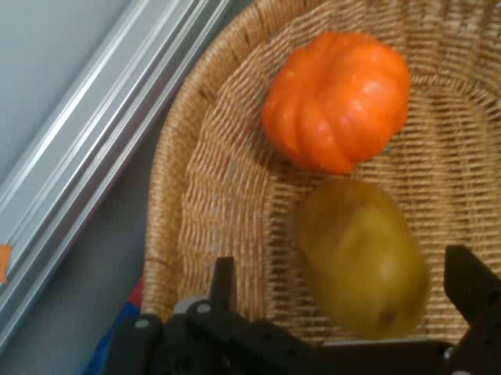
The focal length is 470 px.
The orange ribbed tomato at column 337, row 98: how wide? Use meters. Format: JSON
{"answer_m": 0.074}
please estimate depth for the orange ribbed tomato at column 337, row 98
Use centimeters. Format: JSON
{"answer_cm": 24.2}
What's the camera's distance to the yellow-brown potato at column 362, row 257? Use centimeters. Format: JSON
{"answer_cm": 23.0}
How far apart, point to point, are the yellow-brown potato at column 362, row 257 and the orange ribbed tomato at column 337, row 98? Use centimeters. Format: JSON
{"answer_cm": 8.1}
